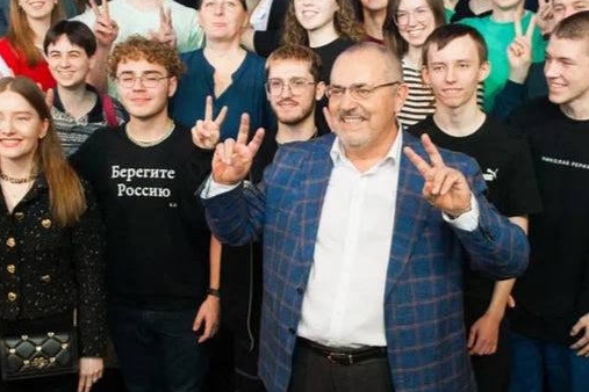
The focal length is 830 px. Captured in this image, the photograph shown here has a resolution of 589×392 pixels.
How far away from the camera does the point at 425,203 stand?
7.13 feet

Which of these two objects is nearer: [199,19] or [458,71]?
[458,71]

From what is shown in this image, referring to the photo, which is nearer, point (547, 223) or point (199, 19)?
point (547, 223)

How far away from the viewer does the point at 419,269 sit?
85.4 inches

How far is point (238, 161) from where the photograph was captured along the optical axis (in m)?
2.12

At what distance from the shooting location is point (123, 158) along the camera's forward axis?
8.92 ft

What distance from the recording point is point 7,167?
8.28 ft

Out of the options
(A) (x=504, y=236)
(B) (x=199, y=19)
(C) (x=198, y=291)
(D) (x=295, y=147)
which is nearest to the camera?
(A) (x=504, y=236)

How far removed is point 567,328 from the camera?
8.78ft

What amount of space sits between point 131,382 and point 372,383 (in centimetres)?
105

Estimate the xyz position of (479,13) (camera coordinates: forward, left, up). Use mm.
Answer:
(3888, -856, 843)

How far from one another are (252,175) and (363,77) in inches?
34.8

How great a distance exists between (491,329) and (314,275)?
2.21 feet

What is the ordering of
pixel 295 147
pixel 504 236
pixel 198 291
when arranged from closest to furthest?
pixel 504 236 → pixel 295 147 → pixel 198 291

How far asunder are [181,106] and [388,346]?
141 cm

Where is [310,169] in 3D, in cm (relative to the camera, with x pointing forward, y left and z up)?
(228, -5, 7)

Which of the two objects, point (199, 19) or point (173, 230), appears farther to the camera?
point (199, 19)

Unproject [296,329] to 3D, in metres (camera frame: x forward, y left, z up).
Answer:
(2.28, -0.01, -0.37)

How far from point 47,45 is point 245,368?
1377 mm

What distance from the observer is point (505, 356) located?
2.68 metres

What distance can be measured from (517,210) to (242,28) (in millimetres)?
1369

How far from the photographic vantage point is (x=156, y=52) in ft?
8.80

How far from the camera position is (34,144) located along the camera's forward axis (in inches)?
98.8
